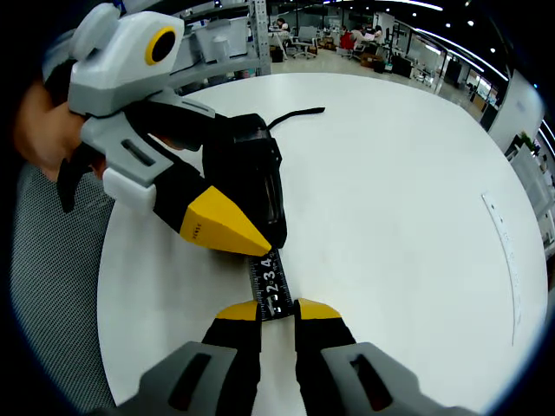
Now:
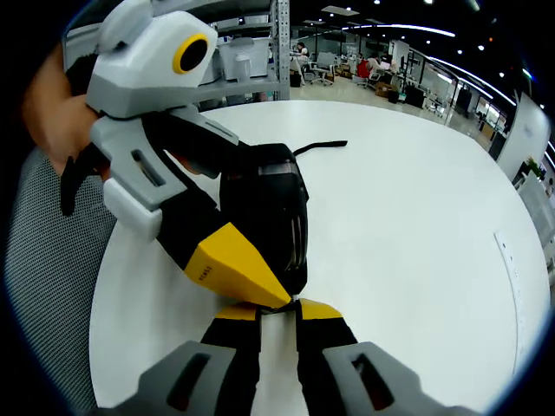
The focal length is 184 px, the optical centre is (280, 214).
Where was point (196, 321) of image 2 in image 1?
[196, 295]
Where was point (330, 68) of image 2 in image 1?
[313, 41]
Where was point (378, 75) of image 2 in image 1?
[363, 46]
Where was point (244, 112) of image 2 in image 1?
[226, 90]
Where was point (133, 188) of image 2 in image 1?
[125, 170]
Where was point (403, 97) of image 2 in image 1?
[390, 67]
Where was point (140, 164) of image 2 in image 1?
[130, 150]
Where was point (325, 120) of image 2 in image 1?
[307, 91]
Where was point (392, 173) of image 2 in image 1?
[376, 138]
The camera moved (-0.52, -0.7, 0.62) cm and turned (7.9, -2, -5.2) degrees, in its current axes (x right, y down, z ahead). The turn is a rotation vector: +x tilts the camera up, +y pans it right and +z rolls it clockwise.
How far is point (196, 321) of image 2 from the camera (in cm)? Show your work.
In image 1: (196, 295)
Lens distortion: too large to triangulate
Estimated depth ~ 11.2 cm
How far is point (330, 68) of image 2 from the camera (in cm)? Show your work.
In image 1: (313, 41)
Lens distortion: too large to triangulate
Estimated depth ~ 301.9 cm
